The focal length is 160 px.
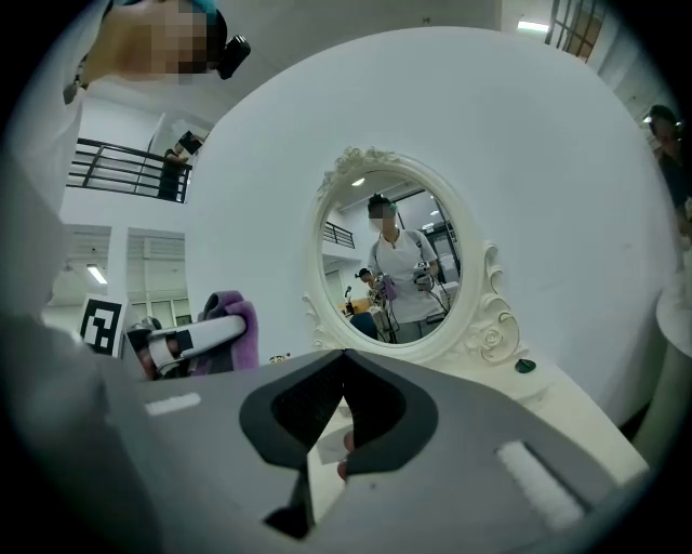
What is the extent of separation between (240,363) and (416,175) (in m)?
0.552

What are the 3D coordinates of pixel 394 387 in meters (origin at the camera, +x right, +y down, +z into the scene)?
(0.021, 0.051, 0.062)

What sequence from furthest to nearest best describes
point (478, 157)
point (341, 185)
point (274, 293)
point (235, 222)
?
point (235, 222) → point (274, 293) → point (341, 185) → point (478, 157)

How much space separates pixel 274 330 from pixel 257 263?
307 millimetres

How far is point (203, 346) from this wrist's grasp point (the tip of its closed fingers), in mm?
129

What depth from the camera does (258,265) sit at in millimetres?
687

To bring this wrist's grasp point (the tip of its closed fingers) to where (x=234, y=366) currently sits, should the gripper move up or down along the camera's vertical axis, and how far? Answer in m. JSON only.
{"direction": "down", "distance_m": 0.043}

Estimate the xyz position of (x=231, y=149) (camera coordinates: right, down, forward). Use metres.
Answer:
(-0.845, -0.905, 0.889)

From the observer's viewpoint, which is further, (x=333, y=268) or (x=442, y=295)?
(x=333, y=268)

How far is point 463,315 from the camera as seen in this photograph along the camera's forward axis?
36.2cm

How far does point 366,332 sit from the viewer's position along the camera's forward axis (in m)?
0.528

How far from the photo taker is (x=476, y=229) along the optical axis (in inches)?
13.41

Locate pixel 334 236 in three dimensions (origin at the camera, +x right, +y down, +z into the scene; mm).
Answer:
(-44, -130, 574)

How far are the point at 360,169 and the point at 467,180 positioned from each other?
322 millimetres

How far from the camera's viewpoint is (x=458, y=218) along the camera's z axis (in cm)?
35.9

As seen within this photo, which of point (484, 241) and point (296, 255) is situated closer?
point (484, 241)

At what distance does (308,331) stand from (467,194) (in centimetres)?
66.3

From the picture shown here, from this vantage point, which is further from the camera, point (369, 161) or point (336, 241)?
point (336, 241)

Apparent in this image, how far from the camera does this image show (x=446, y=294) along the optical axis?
42.3cm

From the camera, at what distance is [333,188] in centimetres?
52.6

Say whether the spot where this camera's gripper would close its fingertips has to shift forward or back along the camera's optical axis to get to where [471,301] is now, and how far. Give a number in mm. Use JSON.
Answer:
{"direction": "forward", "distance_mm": 243}

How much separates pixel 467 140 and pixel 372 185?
0.335 metres

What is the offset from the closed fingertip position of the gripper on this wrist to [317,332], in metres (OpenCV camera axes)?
(-0.098, 0.160, 0.450)

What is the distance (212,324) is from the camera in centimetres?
13.4

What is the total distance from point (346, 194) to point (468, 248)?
0.420 m

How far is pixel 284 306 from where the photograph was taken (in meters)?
0.621

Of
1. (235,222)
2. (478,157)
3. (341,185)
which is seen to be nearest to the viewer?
(478,157)
